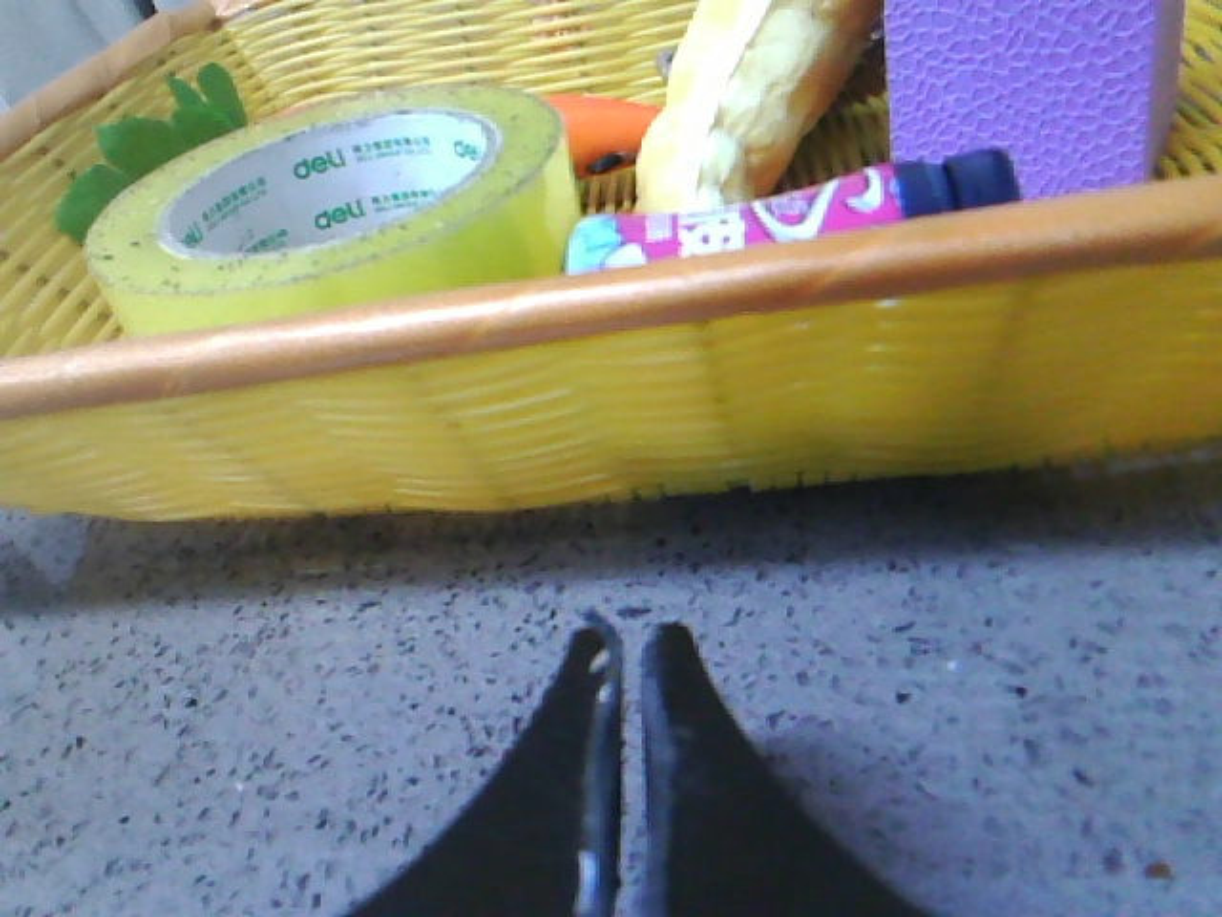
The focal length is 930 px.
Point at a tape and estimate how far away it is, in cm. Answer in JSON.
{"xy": [335, 203], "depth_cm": 26.3}
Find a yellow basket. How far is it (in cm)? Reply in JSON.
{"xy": [575, 304], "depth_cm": 12.4}
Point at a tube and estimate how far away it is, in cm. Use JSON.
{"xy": [791, 211], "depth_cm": 16.7}
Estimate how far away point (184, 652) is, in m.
0.19
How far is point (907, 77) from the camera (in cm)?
23.5
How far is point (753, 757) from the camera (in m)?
0.08
